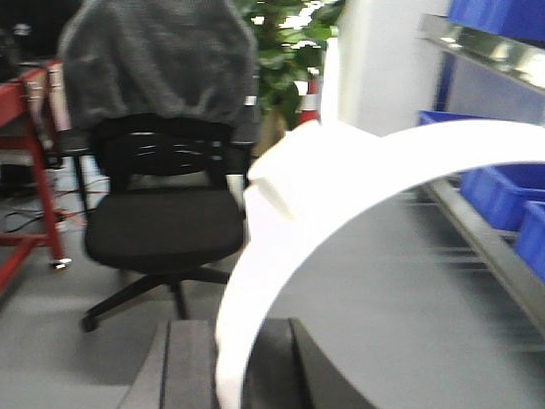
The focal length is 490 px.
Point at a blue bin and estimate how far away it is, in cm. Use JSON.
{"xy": [530, 240], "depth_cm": 134.5}
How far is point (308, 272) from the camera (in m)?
1.941
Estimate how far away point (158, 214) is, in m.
1.554
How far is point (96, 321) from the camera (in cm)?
166.9
